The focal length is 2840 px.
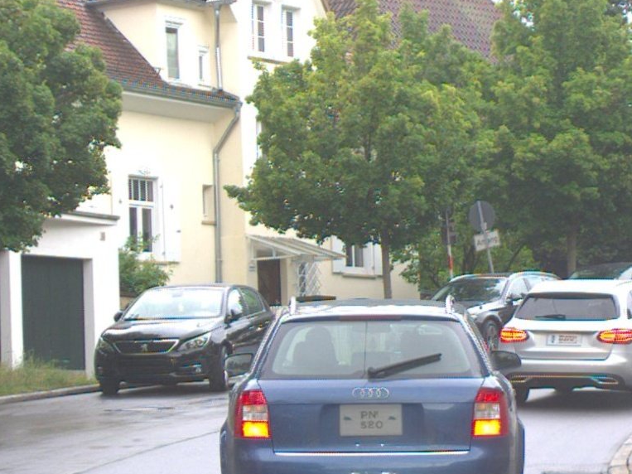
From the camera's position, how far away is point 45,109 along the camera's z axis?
36.9 metres

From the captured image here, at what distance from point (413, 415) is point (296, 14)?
44.3 m

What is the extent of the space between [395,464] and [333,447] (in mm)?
345

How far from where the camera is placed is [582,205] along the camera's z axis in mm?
56986

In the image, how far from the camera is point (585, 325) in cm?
3230

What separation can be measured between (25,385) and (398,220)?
14.7m

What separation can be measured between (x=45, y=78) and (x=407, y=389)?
22.2m

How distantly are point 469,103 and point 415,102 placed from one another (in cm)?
130

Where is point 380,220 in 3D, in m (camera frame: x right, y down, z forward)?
(1.17, -0.30, 51.55)

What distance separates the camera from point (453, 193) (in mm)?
51350

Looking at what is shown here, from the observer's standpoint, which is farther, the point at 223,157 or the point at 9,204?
the point at 223,157

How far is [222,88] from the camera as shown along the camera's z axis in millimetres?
57034

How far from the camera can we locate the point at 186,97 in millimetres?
55836

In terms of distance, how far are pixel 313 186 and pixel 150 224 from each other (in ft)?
18.7

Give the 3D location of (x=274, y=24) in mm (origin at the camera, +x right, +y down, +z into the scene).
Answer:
(-852, -4328, 58221)

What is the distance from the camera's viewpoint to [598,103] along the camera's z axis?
56482 mm

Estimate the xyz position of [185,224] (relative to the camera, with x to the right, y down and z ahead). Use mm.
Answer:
(-2585, -259, 56435)

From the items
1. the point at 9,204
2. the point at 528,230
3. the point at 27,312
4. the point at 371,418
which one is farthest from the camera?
the point at 528,230

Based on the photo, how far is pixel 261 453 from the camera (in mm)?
15338

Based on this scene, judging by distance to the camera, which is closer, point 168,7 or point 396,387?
point 396,387

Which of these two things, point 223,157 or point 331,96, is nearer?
point 331,96

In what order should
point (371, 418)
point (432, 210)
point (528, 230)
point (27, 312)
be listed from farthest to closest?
point (528, 230), point (432, 210), point (27, 312), point (371, 418)

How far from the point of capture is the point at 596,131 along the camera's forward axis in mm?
56068
